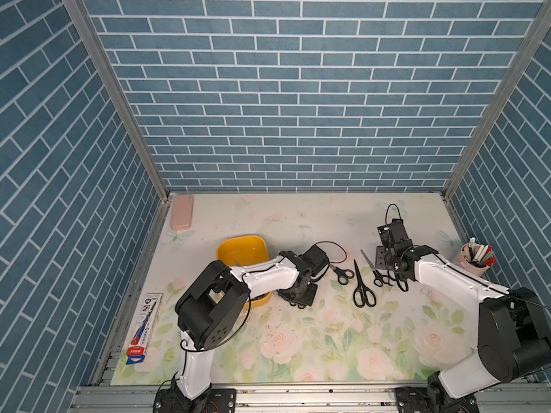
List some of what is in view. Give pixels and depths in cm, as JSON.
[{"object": "pink pencil case", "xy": [181, 213], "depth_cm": 113.6}]
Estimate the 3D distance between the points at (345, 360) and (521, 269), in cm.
58.1
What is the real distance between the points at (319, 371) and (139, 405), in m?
0.472
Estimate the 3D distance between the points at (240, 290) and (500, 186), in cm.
91.8
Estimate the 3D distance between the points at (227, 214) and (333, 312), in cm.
54.8
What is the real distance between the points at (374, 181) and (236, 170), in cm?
56.4
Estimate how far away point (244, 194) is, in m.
1.248
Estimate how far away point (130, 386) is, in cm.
79.2
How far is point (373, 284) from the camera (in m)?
0.975
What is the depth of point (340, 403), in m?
0.770
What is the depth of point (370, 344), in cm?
85.5
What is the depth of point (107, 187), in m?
0.901
